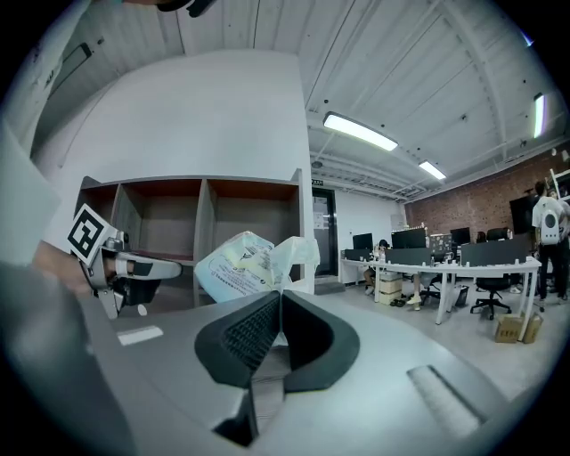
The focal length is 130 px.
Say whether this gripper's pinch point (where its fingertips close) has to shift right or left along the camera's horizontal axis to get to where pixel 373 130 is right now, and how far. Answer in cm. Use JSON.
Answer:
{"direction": "right", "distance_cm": 110.9}

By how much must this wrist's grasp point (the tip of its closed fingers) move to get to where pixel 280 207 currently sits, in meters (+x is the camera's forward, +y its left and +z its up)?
(0.362, 0.009, 0.122)

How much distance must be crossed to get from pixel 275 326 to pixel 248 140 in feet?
1.97

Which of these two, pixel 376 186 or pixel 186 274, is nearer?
pixel 186 274

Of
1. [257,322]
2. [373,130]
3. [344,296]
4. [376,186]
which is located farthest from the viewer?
[376,186]

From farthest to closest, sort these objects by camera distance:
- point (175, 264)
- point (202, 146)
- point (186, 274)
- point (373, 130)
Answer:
point (373, 130) > point (202, 146) > point (186, 274) > point (175, 264)

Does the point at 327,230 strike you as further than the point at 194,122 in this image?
Yes

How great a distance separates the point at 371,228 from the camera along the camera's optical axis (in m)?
3.67

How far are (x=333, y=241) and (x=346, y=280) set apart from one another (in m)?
1.14

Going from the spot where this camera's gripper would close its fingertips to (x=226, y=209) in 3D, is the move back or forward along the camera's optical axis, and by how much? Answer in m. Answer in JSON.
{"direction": "forward", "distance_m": 0.322}

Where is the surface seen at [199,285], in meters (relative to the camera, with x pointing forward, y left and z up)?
(0.268, 0.199, -0.137)

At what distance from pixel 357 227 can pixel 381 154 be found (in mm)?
2039

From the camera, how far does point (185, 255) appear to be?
37.9cm

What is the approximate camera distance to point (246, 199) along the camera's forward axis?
44.7 cm

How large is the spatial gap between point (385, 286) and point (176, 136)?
10.360 feet

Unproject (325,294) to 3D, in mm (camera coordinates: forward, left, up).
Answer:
(2900, -957, -1594)

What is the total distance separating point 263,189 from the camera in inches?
14.86

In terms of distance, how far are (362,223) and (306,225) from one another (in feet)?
12.65

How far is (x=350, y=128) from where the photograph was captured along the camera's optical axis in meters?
1.30

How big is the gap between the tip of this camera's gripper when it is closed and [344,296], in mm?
3301

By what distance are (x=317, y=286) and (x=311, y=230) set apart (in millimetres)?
3008

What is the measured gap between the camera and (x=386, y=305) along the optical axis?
1.88 meters

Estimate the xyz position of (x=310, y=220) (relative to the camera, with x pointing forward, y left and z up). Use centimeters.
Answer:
(48.2, -9.3, 2.2)

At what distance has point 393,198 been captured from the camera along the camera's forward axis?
155.12 inches

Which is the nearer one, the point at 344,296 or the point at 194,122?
the point at 194,122

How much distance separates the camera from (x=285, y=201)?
1.557 ft

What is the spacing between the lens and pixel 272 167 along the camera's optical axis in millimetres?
489
